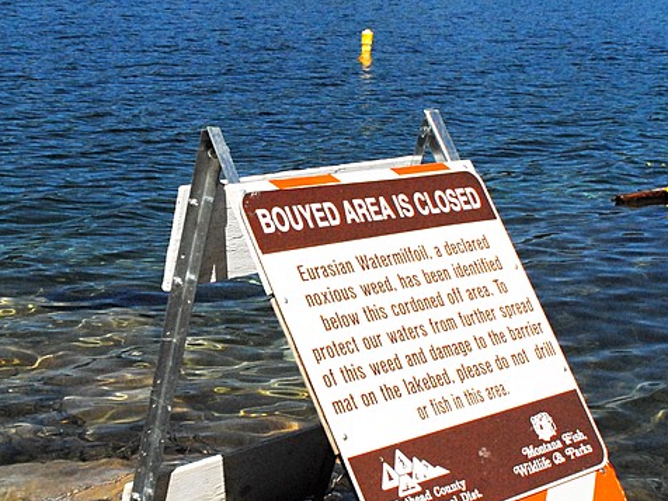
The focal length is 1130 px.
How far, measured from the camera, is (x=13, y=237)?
14457 millimetres

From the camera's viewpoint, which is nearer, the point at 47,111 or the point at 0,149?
the point at 0,149

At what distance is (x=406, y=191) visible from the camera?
5.70 m

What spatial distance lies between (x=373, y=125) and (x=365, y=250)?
21502 millimetres

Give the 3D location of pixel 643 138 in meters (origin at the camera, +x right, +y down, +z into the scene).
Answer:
(6.87, -2.53, 26.13)

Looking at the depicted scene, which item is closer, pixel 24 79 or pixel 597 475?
pixel 597 475

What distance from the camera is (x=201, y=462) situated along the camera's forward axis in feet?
19.3

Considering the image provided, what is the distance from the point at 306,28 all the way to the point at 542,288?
139ft

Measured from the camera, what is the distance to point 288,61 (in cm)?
3978

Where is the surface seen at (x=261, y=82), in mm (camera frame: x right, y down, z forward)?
(-2193, -5073, 33775)

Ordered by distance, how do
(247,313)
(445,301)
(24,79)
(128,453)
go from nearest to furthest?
1. (445,301)
2. (128,453)
3. (247,313)
4. (24,79)

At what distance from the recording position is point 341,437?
485 cm

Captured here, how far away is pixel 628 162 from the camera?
22.8 m

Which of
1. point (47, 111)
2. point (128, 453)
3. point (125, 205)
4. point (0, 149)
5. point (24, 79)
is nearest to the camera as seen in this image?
point (128, 453)

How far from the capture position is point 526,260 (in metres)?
14.6

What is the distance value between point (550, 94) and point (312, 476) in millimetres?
28160

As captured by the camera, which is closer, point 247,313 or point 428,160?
point 428,160

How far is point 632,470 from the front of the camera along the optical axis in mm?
8587

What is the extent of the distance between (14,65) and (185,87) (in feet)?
22.5

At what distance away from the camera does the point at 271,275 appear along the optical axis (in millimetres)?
4964

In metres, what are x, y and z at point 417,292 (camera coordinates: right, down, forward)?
(0.39, 0.20, 5.50)

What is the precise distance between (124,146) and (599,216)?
950 cm

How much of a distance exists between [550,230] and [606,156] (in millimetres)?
7629
